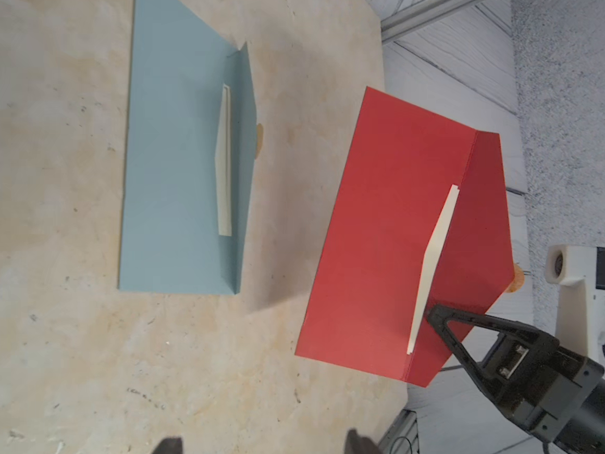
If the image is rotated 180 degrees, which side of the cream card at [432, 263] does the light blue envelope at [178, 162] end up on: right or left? right
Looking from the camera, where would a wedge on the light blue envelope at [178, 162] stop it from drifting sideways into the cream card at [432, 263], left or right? right
